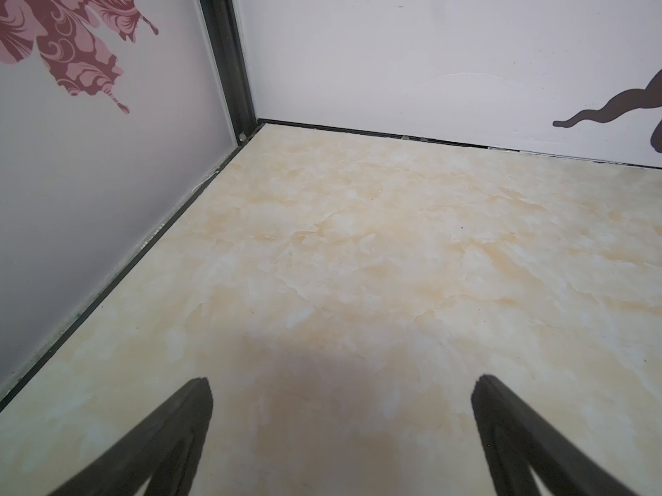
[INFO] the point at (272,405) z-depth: 0.176 m
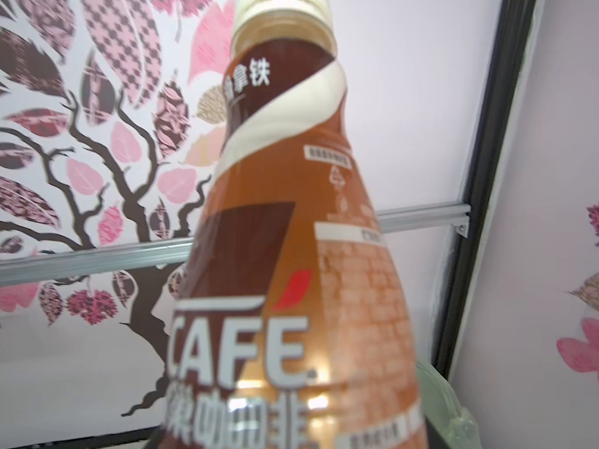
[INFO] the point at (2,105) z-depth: 0.380 m
